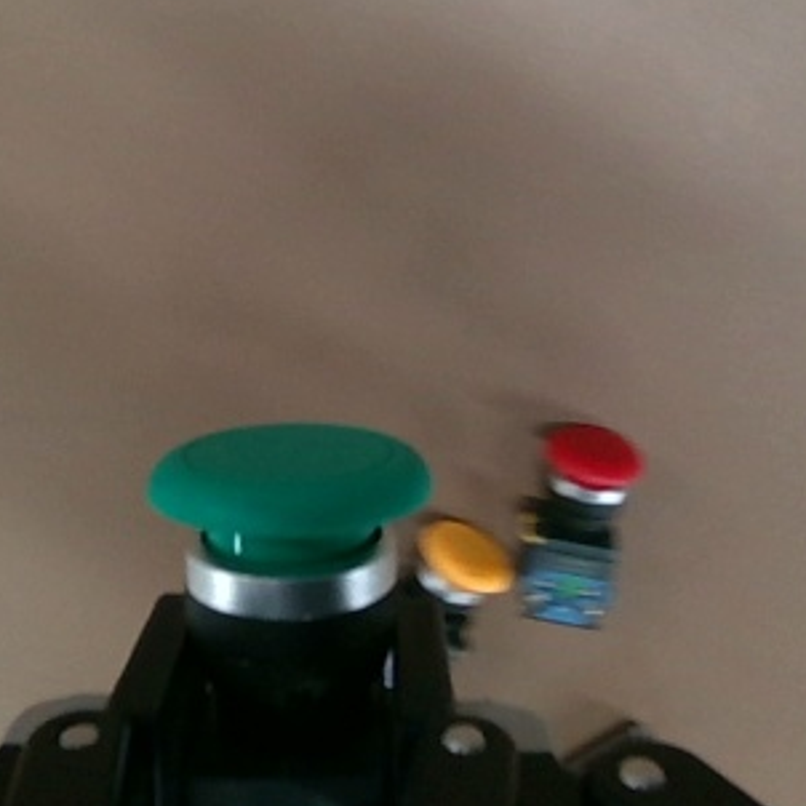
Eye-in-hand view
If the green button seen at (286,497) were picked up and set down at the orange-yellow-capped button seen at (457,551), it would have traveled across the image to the right.
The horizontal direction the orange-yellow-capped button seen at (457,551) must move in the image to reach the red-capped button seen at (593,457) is right.
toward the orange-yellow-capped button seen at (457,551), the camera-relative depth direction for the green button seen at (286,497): farther
